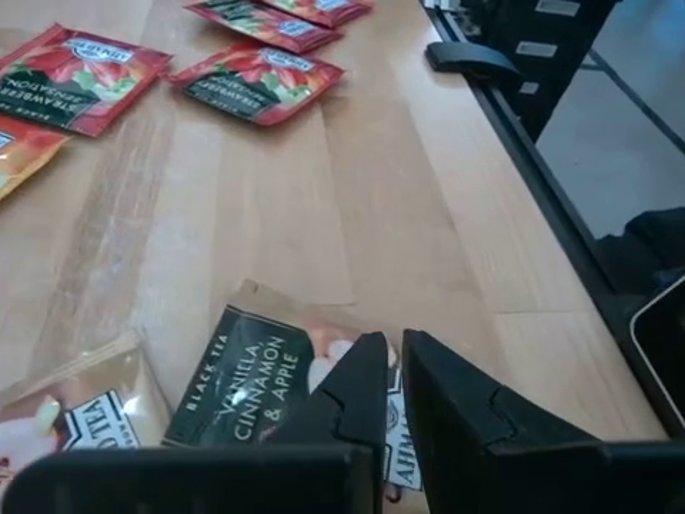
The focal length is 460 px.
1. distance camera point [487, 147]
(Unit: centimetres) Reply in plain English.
The estimated depth of point [487, 147] from the camera is 22.8 cm.
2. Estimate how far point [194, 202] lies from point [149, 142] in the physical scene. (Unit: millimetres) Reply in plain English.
Point [149, 142] and point [194, 202] are 42 mm apart.
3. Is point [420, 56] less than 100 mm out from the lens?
nope
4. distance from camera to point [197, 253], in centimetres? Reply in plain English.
Seen from the camera, point [197, 253] lies at a depth of 15.9 cm.
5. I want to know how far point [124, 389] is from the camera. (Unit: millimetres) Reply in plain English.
Seen from the camera, point [124, 389] lies at a depth of 123 mm.
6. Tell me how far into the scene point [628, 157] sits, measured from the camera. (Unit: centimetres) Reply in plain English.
The z-distance from the camera to point [628, 157] is 182.9 cm.
